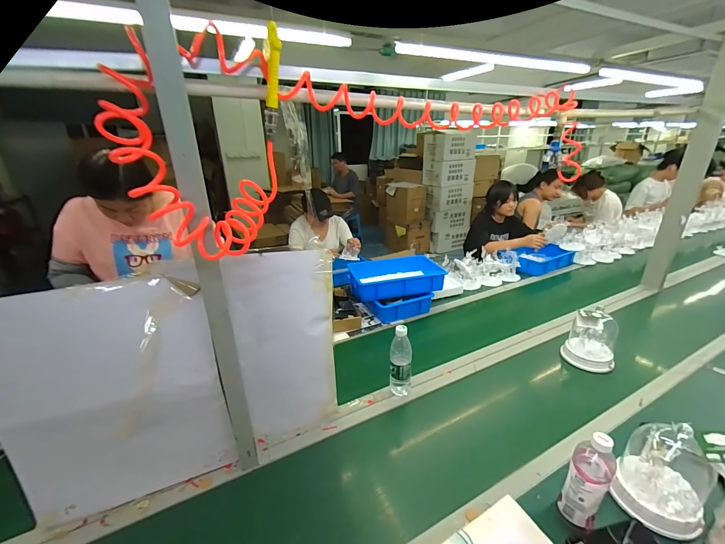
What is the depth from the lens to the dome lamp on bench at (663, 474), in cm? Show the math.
Opposite edges: (672, 422), (672, 539)
Real size across the line of sight ≈ 23.2 cm
Size in pixels = 539 - 422 = 117 px
Focal length ≈ 310 px
Depth = focal length × real size / size in pixels = 310 × 23.2 / 117 = 61.5 cm
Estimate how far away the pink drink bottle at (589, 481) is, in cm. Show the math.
Opposite edges: (605, 433), (572, 524)
Real size across the line of sight ≈ 18.7 cm
Size in pixels = √((605 - 572)² + (524 - 433)²) = 97 px
Depth = focal length × real size / size in pixels = 310 × 18.7 / 97 = 59.8 cm
